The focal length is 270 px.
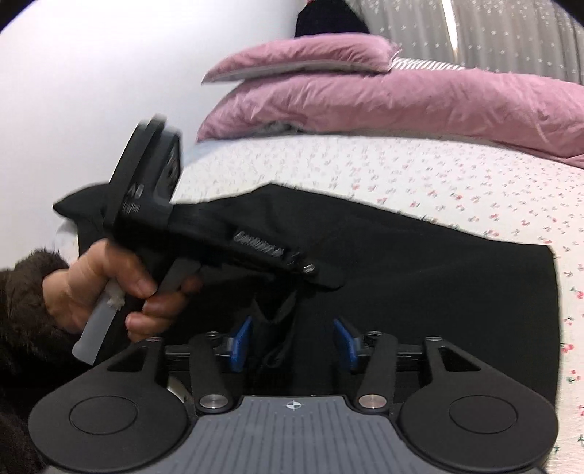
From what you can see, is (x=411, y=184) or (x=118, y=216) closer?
(x=118, y=216)

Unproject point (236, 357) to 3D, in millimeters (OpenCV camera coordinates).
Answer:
(-20, 33, 89)

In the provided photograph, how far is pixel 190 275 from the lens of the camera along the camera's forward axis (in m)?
0.20

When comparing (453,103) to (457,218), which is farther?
(453,103)

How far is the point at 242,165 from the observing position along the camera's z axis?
630 mm

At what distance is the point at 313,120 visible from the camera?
708 millimetres

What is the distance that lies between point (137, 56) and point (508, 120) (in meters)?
1.69

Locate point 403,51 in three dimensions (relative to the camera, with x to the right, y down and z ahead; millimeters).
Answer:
(895, -1732, 1652)

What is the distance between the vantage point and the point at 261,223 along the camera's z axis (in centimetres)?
34.5

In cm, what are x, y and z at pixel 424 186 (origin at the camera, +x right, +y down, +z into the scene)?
(20.1, -11.7, 38.6)

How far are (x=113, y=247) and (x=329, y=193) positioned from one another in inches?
13.04

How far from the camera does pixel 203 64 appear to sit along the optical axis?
1.35 meters

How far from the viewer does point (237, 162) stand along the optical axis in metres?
0.67

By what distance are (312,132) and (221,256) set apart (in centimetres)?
69.6

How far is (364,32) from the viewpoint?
1643 millimetres

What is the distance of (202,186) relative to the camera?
579mm

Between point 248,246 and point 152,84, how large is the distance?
5.295 feet

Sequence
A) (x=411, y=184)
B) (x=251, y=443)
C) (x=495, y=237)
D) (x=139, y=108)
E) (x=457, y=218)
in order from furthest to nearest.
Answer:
(x=139, y=108) > (x=411, y=184) > (x=457, y=218) > (x=495, y=237) > (x=251, y=443)

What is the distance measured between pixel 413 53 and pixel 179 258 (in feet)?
8.08

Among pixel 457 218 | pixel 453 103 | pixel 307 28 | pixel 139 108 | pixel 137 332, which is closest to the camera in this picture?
pixel 137 332

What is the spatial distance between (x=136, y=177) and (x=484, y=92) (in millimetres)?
708

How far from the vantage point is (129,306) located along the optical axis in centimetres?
18.0

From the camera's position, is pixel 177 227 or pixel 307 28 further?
pixel 307 28
